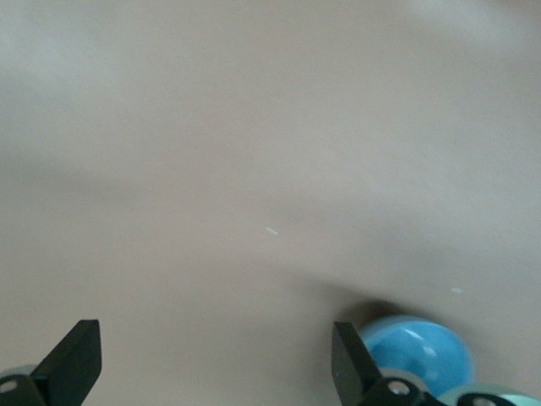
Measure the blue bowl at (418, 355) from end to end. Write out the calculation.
Real size ~ 13.0 cm
Edges: (371, 325), (474, 379)
Size in the image = sqrt((474 - 371)**2 + (379 - 325)**2) = 116 px
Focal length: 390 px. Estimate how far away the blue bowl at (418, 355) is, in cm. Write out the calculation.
Depth = focal length * real size / size in the image = 390 * 13.0 / 116 = 43.7 cm
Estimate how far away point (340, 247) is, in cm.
44.0
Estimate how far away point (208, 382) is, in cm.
45.1
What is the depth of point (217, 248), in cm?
42.8
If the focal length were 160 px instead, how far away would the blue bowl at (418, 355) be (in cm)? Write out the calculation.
Depth = focal length * real size / size in the image = 160 * 13.0 / 116 = 17.9 cm
